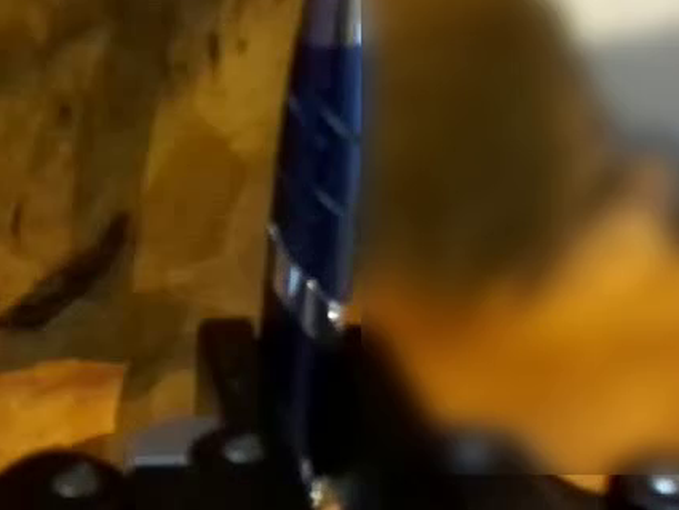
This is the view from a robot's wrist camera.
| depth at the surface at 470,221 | 0.179 m |
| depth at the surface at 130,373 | 0.184 m |
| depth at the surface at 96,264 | 0.175 m |
